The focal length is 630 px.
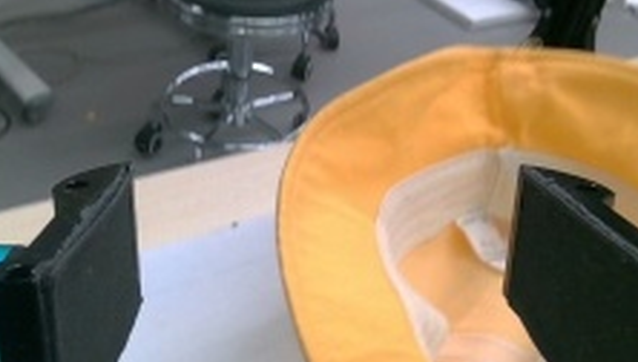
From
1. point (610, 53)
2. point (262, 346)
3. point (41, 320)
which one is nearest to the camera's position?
point (41, 320)

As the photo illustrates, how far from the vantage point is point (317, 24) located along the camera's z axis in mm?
1113

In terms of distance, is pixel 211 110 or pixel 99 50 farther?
pixel 99 50

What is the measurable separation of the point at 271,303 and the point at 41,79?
4.910ft

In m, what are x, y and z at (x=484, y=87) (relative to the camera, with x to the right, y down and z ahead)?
(0.067, -0.038, 0.263)

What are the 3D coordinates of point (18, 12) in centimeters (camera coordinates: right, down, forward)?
(-91.1, -51.0, 181.2)

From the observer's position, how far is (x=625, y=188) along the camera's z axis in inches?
9.74

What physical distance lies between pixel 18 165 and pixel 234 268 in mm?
1177

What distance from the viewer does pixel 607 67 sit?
25.2cm

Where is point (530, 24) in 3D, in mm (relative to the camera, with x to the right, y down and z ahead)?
(694, -521, 2135)

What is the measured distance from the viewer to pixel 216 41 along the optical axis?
71.70 inches

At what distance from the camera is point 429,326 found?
0.19 metres

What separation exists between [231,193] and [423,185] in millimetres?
125

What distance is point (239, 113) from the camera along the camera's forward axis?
52.33 inches

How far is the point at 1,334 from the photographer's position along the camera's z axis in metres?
0.07

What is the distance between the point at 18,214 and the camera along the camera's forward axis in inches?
12.31

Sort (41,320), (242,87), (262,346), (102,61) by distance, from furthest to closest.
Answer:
(102,61), (242,87), (262,346), (41,320)

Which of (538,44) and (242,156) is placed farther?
(538,44)

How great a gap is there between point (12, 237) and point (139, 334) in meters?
0.10

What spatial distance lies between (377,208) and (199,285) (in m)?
0.09

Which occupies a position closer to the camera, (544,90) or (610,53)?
(544,90)

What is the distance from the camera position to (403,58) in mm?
1857

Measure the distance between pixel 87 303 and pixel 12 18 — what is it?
1.99 meters
